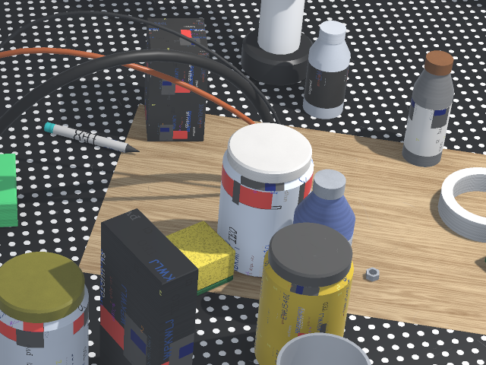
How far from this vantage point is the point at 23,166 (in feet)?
4.955

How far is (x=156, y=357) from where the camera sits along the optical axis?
3.851 feet

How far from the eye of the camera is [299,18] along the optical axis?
164.1 centimetres

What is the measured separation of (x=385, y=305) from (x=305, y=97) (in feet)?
1.109

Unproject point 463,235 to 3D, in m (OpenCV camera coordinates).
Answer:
(0.234, 0.056, 1.468)

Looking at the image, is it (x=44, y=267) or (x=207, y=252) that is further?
(x=207, y=252)

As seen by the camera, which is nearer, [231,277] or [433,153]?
[231,277]

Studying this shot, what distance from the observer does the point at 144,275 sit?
1.140 m

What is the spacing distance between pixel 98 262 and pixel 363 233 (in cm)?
28.2

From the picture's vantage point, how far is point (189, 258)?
134.9cm

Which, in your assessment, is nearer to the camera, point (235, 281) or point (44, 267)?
point (44, 267)

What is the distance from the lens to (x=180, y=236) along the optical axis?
1.375 meters

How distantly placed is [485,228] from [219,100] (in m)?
0.313

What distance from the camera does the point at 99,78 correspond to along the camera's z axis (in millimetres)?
1654

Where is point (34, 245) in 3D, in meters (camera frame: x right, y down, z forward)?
(-0.212, 0.065, 1.408)

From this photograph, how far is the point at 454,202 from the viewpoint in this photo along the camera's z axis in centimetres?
147.4

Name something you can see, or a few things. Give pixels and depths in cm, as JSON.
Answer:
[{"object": "jar", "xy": [261, 189], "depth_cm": 131.9}]

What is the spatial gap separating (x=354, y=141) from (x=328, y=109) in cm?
5.4
